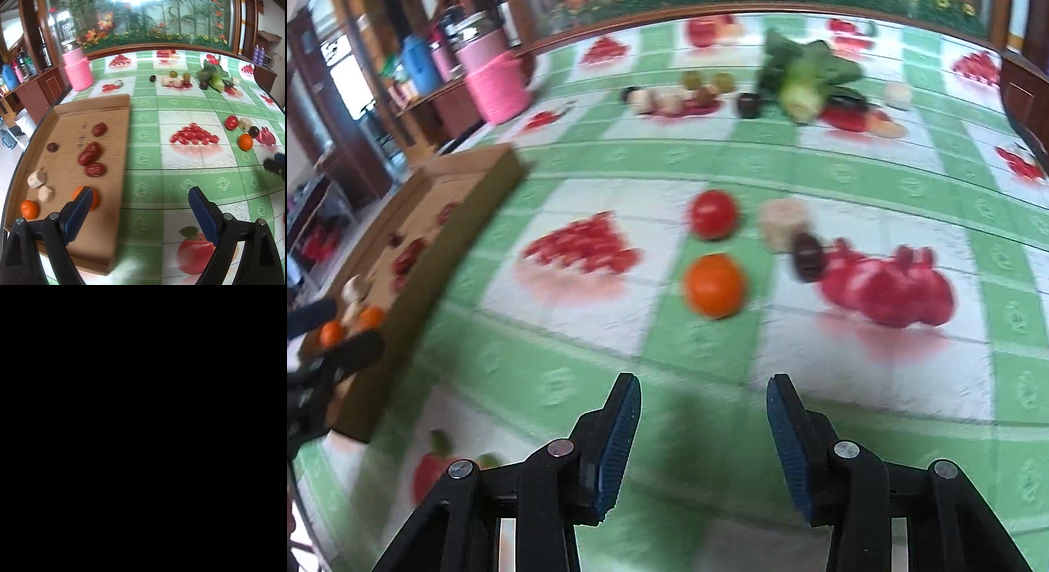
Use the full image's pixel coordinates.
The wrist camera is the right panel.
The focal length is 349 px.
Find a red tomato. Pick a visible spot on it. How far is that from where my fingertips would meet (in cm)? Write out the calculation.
Where the fingertips would meet: at (702, 388), depth ≈ 12.9 cm
Red tomato: at (712, 215), depth ≈ 19.2 cm
Ahead = object depth - fingertip depth = 19.2 - 12.9 = 6.3 cm
Right of the fingertips ≈ 0.6 cm
Down from the fingertips ≈ -8.0 cm
Total distance = √(ahead² + right² + down²) = √(6.3² + 0.6² + (-8.0)²) = 10.2 cm
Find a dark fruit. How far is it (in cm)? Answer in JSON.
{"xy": [807, 257], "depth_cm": 17.2}
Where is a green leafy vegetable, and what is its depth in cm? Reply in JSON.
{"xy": [802, 76], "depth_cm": 26.7}
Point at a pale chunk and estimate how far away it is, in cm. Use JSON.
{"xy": [782, 223], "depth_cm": 18.2}
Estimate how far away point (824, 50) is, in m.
0.266
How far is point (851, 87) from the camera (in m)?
0.331
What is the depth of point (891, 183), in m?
0.225
